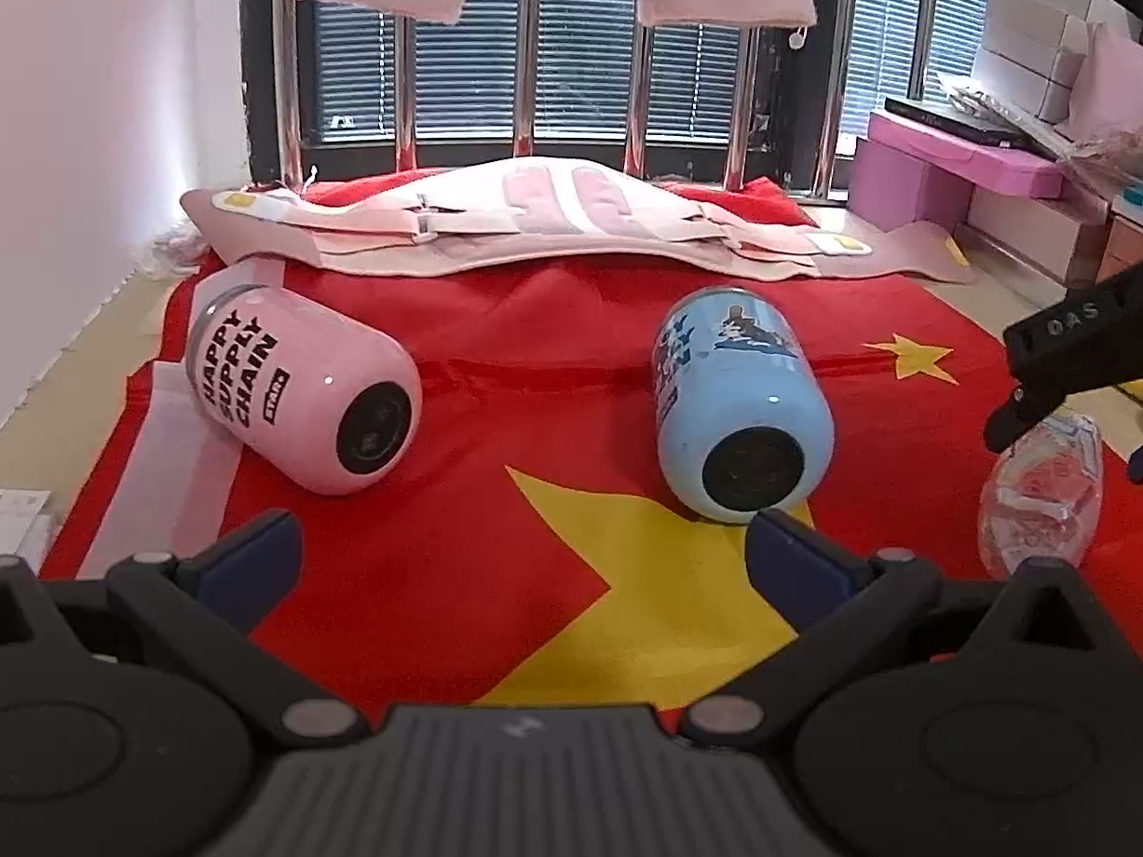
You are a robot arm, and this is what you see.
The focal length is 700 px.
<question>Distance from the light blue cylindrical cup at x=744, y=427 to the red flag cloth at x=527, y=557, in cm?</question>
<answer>11.0 cm</answer>
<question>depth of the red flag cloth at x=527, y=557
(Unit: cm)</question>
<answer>29.5 cm</answer>
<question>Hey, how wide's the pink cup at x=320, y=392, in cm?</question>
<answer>7.6 cm</answer>
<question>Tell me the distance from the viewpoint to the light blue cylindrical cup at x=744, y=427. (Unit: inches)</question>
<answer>11.1 in</answer>
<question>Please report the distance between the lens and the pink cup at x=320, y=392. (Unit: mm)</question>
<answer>289 mm</answer>
